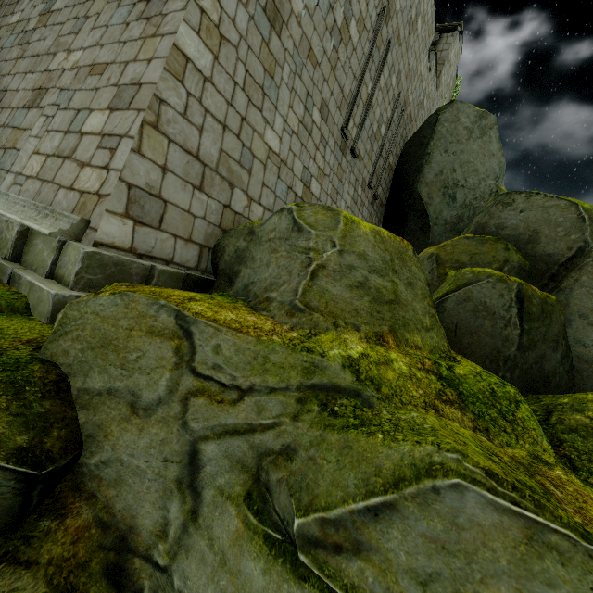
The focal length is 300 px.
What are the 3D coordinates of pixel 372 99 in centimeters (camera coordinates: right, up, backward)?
(232, 605, -911)

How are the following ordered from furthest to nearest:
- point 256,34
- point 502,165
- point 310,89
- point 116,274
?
point 502,165 → point 310,89 → point 256,34 → point 116,274

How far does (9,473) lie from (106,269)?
2049 mm

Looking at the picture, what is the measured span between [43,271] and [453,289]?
429 centimetres

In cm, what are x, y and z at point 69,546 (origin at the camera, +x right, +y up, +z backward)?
(-105, -115, -137)

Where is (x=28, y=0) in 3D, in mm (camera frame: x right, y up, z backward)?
(-5743, 6338, -6348)

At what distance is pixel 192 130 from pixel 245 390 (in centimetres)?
360

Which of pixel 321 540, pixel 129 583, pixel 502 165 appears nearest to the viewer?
pixel 321 540

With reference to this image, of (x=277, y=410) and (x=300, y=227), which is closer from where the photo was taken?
(x=277, y=410)

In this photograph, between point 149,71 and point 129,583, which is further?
point 149,71

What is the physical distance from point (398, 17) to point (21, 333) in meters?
12.2

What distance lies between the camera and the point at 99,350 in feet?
5.98

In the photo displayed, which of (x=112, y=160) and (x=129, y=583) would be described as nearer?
(x=129, y=583)

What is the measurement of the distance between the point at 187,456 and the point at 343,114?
8764mm

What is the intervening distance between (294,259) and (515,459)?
1883 millimetres

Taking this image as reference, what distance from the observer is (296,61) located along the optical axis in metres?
5.71

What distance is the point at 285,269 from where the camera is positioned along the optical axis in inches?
101

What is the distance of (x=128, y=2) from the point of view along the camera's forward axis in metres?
4.28

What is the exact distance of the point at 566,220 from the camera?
441 cm

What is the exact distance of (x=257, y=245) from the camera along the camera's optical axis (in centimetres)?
341

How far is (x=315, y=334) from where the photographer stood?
200 cm

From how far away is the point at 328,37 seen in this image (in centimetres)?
642

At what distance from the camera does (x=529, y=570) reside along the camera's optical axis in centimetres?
83
